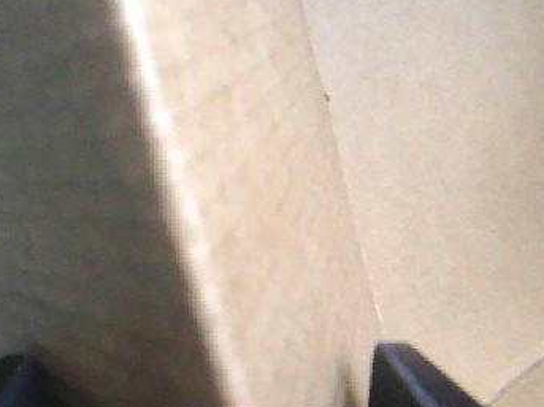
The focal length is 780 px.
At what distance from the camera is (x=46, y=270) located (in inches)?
4.13

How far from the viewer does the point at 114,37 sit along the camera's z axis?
0.074 m

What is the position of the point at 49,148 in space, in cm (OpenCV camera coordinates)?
(-2.6, -0.7, 9.1)

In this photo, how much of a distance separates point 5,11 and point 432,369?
0.071 metres

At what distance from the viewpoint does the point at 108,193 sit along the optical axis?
3.30 inches

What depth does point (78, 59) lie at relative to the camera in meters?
0.079

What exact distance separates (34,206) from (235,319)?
3.5cm

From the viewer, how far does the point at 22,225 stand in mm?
107

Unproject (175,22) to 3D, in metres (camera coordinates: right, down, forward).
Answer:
(-0.010, -0.020, 0.084)

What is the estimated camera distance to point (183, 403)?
0.288 ft

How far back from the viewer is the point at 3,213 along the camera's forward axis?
4.39 inches

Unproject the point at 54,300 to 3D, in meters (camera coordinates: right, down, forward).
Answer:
(-0.030, 0.013, 0.107)

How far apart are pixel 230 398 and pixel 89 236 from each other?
0.083 ft

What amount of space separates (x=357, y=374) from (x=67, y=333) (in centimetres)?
5.8

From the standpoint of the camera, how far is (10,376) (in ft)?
0.341

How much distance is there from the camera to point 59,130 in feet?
0.288
